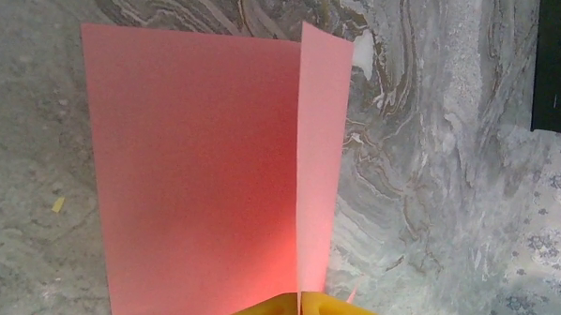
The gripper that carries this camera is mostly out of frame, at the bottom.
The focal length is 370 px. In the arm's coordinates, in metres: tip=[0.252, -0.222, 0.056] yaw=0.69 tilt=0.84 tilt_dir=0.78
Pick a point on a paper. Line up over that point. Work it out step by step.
Paper: at (193, 111)
Spot straight below the gripper: (196, 245)
Error right in the image ≈ 0.003 m
Error up in the image ≈ 0.044 m
Image right, in the arm's axes = (cos(yaw), sin(yaw)) = (cos(0.69), sin(0.69)) = (0.771, 0.637)
Image up, in the arm's axes = (-sin(yaw), cos(yaw)) = (-0.637, 0.771)
Move = error right · image right + error up · image up = 0.003 · (0.771, 0.637) + 0.044 · (-0.637, 0.771) = (-0.026, 0.036) m
New position = tip + move = (0.252, -0.222) + (-0.026, 0.036) = (0.226, -0.186) m
Length of the move = √((-0.026)² + 0.036²) = 0.044 m
Lined up before moving (within 0.02 m)? 0.044 ≥ 0.02, so no
